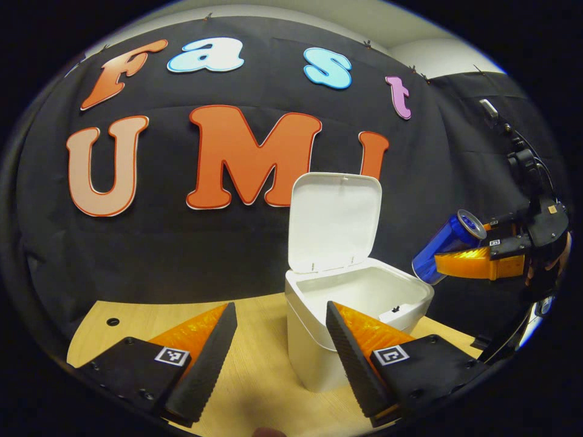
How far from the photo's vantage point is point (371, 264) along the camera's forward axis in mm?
358

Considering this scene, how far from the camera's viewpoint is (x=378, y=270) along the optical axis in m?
0.346

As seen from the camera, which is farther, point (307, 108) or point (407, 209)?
point (407, 209)

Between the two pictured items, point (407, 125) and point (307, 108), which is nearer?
point (307, 108)

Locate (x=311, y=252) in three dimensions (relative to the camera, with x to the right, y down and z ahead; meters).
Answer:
(0.036, 0.069, 0.345)

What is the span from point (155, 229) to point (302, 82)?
2.108 ft

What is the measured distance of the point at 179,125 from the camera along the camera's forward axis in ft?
1.222

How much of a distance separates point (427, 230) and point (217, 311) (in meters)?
1.117

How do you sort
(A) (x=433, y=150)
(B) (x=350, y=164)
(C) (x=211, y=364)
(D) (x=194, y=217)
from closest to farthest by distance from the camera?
(C) (x=211, y=364)
(D) (x=194, y=217)
(B) (x=350, y=164)
(A) (x=433, y=150)

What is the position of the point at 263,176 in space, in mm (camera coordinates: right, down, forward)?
(-73, -127, 507)

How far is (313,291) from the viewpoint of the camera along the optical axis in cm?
35.9

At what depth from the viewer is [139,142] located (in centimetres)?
34.0

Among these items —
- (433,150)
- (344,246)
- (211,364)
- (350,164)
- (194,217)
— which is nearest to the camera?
(211,364)

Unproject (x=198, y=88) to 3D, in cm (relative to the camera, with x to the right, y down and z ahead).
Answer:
(-23.1, -38.5, 35.3)

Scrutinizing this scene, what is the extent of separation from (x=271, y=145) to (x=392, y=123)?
0.532 m

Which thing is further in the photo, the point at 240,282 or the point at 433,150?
the point at 433,150

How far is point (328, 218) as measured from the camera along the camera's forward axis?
33.5 centimetres

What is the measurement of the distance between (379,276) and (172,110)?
644 mm

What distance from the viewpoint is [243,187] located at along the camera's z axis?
49.5 cm

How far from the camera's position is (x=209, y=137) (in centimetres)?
41.4

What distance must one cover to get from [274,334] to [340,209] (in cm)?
41.5

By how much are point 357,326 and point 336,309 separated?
28 mm

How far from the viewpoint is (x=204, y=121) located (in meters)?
0.394
